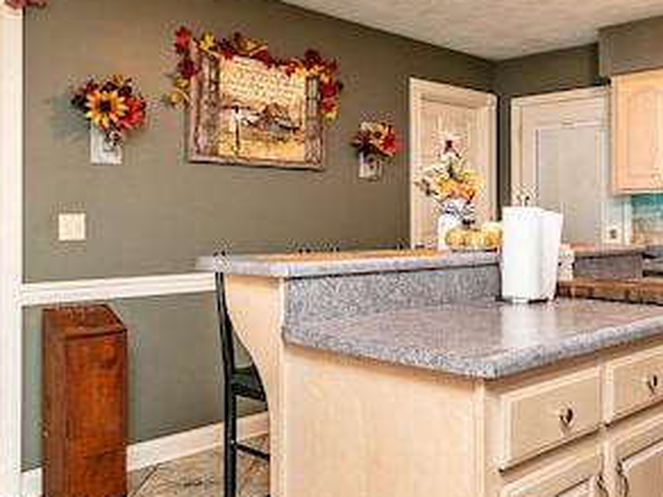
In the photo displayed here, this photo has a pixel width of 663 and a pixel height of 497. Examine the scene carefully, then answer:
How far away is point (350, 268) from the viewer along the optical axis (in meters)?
1.86

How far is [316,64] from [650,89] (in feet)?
6.78

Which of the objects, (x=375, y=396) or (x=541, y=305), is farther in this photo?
(x=541, y=305)

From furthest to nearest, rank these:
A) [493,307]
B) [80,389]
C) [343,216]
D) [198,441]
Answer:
[343,216]
[198,441]
[80,389]
[493,307]

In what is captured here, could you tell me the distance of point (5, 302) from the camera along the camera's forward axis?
3130 mm

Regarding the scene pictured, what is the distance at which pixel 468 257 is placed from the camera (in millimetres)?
2233

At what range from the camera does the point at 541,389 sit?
4.87 ft

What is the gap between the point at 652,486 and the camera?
1836 millimetres

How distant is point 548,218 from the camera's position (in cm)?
219

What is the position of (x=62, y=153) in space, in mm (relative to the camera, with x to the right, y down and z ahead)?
(-1192, -430, 3274)

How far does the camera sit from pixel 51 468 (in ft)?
10.1

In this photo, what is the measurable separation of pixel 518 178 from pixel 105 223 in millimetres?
3249

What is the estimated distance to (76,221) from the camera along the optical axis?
131 inches

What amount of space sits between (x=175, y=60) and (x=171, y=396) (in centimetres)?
168

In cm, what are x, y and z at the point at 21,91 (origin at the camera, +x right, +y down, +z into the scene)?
(-131, -67, 312)

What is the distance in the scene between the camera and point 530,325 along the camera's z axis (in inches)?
69.1

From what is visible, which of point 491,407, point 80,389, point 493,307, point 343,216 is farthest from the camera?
point 343,216

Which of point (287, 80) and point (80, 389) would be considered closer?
point (80, 389)

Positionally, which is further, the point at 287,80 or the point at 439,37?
the point at 439,37

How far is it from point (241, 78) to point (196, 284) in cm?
113

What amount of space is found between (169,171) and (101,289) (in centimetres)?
67

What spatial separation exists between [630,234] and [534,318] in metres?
3.32

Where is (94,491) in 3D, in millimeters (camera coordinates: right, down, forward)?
(-963, 989, 3067)
